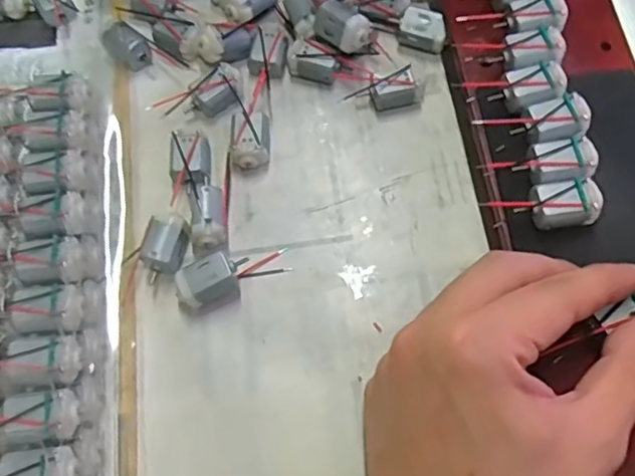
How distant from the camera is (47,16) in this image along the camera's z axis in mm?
351

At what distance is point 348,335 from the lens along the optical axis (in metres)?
0.285

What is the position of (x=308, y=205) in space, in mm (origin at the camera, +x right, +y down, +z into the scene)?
(-4, -16, 310)

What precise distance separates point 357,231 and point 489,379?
12.2 centimetres

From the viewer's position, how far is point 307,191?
1.024 ft

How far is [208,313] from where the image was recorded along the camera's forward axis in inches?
11.42

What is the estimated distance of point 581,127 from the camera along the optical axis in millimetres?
272

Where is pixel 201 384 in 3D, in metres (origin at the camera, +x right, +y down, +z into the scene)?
(-0.052, 0.065, 0.276)

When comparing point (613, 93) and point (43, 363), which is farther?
point (613, 93)

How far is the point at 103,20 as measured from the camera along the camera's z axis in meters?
0.362

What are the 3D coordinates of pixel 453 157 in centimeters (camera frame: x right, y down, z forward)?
(7.0, -4.1, 31.6)

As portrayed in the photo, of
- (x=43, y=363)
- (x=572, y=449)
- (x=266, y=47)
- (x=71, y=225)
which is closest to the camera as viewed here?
(x=572, y=449)

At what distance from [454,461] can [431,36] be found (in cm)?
22.2

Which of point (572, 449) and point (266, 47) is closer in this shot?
point (572, 449)

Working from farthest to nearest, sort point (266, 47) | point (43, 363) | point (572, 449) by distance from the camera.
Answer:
point (266, 47)
point (43, 363)
point (572, 449)

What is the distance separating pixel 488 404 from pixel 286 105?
19.7 centimetres

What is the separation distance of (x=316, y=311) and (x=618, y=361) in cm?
12.8

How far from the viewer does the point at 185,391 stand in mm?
274

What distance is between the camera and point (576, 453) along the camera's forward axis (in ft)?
0.654

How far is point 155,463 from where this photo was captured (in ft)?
0.872

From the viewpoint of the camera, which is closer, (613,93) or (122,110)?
(613,93)

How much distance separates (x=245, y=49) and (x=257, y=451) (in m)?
0.207

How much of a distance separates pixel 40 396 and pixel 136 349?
0.150 feet
